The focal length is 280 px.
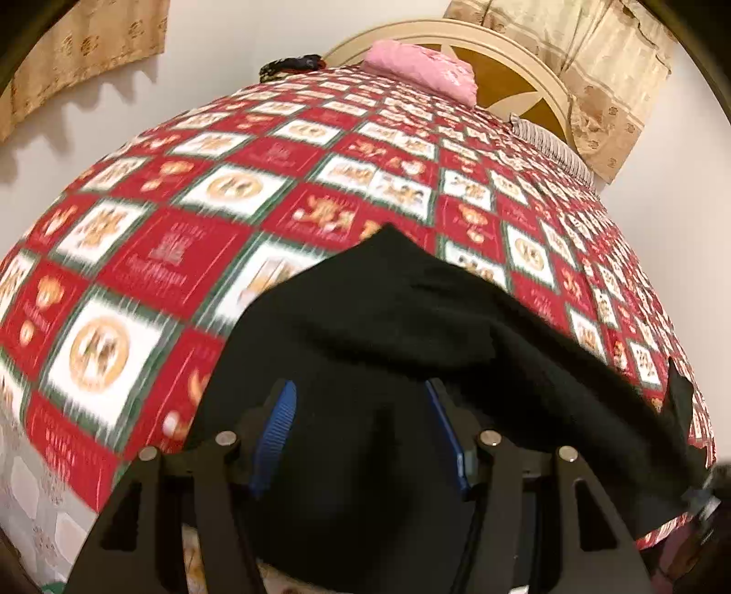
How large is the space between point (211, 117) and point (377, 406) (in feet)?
1.589

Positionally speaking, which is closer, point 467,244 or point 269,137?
point 467,244

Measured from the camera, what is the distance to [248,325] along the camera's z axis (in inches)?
6.29

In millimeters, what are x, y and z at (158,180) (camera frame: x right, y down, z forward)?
(-209, -139, 215)

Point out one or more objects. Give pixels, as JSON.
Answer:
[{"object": "pink pillow", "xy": [421, 69]}, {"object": "cream headboard", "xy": [516, 73]}]

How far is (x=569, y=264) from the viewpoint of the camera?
344 millimetres

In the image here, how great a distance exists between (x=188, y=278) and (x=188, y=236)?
1.72 inches

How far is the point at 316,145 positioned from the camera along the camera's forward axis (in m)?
0.324

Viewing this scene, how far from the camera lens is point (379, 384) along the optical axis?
0.158 meters

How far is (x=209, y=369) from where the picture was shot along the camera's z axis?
142mm

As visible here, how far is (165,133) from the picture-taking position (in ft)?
0.939

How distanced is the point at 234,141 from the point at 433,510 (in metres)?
0.417

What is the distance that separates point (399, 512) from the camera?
11.6 cm

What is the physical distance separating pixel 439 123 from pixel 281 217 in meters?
0.638

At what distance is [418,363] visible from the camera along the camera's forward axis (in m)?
0.164

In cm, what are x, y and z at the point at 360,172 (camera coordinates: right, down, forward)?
(0.3, -16.7, 30.5)

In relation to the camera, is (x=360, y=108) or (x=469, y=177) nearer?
(x=469, y=177)

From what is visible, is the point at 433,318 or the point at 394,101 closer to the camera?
the point at 433,318
